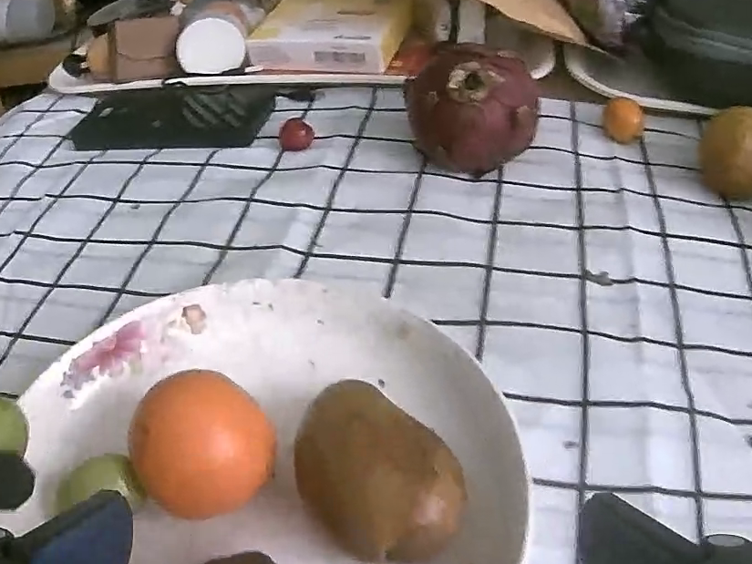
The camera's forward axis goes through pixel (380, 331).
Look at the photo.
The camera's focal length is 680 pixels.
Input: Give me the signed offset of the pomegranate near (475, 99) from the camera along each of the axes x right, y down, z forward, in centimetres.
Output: (6.1, -12.4, 34.5)
